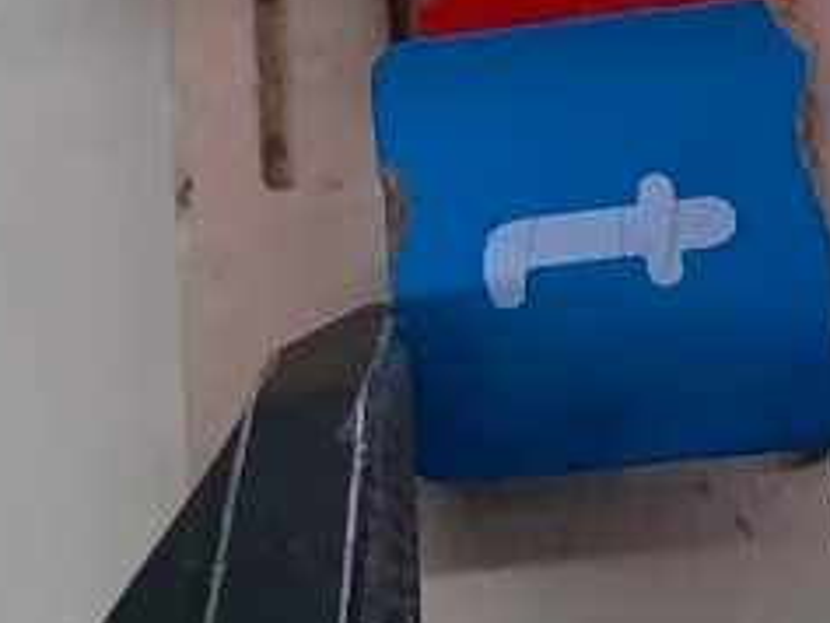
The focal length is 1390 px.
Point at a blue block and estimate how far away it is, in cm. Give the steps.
Location: (618, 260)
Opposite edges: (587, 22), (637, 464)
Size in pixels = √((637 - 587)² + (464 - 22)²) = 445 px
Actual size ≈ 3.2 cm
Distance from the camera = focal length × actual size / size in pixels = 1390 × 3.2 / 445 = 10.0 cm
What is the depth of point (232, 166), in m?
0.117
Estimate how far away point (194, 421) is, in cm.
11.4
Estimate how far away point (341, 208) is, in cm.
11.5
